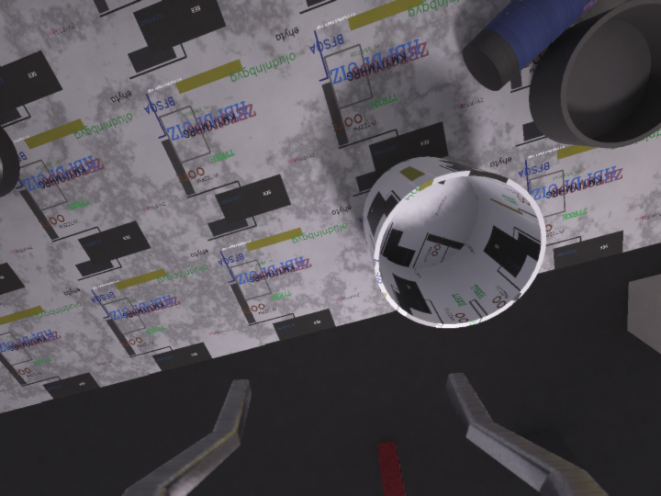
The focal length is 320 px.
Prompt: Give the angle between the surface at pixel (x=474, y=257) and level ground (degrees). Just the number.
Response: 89

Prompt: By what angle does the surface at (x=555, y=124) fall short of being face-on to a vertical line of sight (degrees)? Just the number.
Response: 89

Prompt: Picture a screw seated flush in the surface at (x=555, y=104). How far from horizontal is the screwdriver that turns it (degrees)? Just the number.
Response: 0

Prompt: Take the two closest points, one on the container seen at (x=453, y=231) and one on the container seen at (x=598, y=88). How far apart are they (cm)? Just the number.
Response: 6.9

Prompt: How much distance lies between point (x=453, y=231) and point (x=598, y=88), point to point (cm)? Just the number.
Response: 16.6

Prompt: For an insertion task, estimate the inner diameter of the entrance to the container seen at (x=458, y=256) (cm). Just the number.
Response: 11.2

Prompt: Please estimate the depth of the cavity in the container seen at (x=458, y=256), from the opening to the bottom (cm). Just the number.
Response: 9.9

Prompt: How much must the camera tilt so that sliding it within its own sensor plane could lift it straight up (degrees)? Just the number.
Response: 69

